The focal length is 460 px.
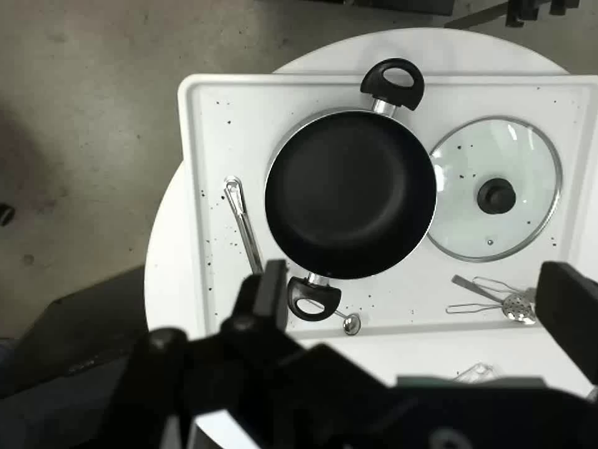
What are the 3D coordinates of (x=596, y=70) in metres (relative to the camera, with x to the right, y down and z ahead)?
(0.975, -0.506, 1.448)

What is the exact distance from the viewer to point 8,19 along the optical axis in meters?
1.361

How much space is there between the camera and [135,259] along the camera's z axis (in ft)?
5.234

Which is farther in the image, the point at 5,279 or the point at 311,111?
the point at 5,279

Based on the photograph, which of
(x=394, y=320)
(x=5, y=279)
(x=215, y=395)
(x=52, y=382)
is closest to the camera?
(x=215, y=395)

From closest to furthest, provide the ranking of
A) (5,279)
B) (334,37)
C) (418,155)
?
1. (418,155)
2. (334,37)
3. (5,279)

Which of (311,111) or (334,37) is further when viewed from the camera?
(334,37)

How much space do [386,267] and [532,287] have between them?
0.305 metres

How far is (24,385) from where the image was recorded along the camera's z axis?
3.685ft

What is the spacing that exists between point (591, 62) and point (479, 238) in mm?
1080

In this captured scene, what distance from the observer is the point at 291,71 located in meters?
0.681

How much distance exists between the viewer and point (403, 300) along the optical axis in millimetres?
806

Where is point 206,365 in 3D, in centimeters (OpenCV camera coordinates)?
(-2.2, 3.4, 11.0)

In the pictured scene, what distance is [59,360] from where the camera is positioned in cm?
118.3

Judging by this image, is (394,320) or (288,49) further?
(288,49)

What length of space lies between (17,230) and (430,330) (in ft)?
4.577

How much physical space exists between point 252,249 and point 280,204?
92 mm

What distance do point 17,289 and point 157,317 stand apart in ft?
3.539

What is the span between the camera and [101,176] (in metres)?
1.511

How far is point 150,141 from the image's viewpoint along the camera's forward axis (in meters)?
1.476

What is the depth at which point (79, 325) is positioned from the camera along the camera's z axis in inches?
52.75

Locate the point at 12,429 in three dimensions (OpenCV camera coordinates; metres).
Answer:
(-0.680, 0.489, 1.127)

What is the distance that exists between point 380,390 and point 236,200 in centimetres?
67.0
